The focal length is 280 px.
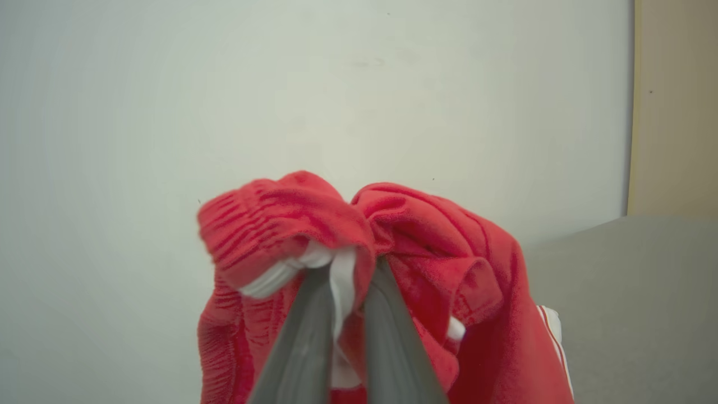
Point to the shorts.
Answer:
[426, 247]

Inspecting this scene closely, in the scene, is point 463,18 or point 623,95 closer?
point 463,18

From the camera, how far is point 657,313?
317 mm

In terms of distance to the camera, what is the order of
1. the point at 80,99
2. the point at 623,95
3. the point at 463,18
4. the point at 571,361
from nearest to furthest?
the point at 571,361
the point at 80,99
the point at 463,18
the point at 623,95

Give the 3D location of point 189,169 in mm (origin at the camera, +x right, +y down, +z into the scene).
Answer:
(-329, -61, 533)

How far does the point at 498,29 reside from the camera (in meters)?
0.682

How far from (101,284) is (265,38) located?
571mm

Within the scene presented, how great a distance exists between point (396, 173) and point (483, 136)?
266 mm

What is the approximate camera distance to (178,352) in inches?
23.11

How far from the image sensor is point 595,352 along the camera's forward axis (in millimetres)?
293

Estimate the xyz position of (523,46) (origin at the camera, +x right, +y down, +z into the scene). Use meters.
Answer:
(0.429, -0.402, 0.710)

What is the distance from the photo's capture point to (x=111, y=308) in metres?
0.526

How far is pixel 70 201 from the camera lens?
0.475m

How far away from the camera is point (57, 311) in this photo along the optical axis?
49.4 centimetres

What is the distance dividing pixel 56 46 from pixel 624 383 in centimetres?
89.0

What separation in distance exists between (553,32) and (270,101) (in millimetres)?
762

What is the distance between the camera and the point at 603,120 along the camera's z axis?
32.84 inches

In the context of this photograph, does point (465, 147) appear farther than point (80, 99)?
Yes
